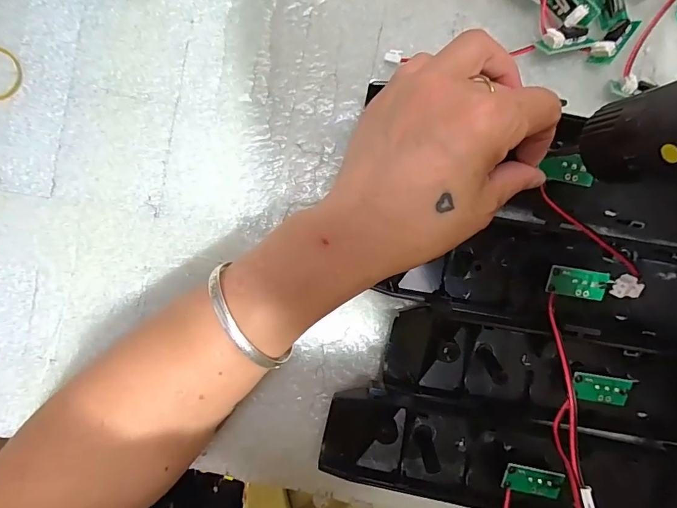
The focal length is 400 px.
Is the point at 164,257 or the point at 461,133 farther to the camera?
the point at 164,257

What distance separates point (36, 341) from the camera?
23.1 cm

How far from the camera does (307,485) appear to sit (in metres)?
0.24

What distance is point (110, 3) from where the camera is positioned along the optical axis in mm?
229

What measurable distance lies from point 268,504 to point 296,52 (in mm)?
354

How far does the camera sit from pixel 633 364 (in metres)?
0.24

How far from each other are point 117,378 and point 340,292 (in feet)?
0.35

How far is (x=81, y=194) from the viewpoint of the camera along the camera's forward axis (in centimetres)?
23.0

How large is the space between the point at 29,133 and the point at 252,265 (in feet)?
0.56

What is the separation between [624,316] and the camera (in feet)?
0.78

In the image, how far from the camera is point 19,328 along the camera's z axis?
229 mm

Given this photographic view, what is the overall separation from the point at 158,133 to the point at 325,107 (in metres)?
0.10

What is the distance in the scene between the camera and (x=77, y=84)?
0.23 m

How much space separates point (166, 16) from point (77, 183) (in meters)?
0.11

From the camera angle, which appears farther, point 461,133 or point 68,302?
point 68,302

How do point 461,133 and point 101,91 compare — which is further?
point 101,91

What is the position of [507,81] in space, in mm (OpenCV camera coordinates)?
(81, -83, 199)

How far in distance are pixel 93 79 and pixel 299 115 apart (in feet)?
0.40

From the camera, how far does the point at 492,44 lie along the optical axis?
18.7 cm

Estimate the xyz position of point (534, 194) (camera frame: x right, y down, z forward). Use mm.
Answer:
(108, -33, 229)

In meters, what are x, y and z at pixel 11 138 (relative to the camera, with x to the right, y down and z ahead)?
(-0.192, -0.068, 0.226)
